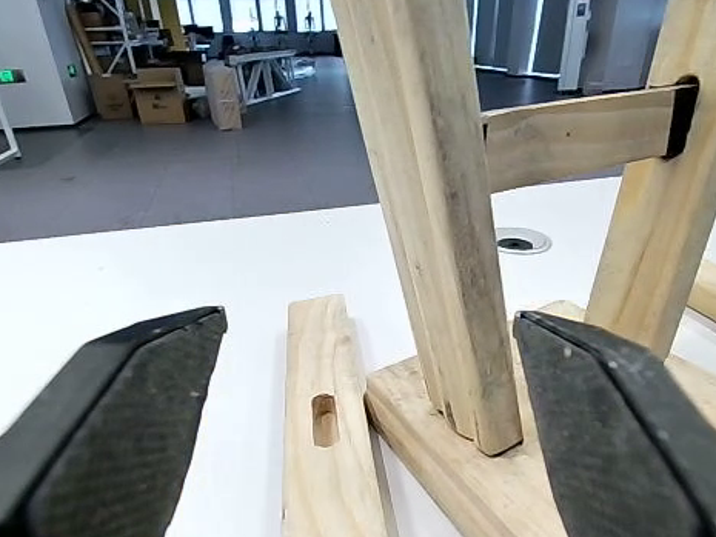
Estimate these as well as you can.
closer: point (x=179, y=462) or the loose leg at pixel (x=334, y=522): point (x=179, y=462)
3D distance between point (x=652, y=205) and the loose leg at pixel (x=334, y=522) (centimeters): 18.1
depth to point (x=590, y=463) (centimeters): 6.4
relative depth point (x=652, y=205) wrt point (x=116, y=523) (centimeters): 13.6
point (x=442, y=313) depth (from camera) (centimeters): 15.6
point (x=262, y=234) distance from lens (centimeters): 44.2
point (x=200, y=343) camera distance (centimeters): 9.0
